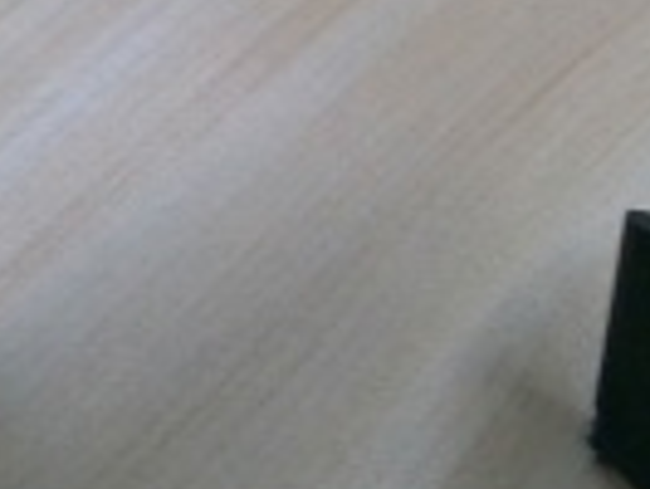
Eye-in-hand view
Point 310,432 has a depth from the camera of 108 millimeters.
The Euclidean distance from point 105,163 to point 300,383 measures 34 millimeters.
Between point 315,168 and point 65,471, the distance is 44 millimeters.
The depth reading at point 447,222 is 121 millimeters.
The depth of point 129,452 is 104 millimeters.
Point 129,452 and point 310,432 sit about 18 millimeters from each other.
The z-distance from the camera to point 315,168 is 122 millimeters.
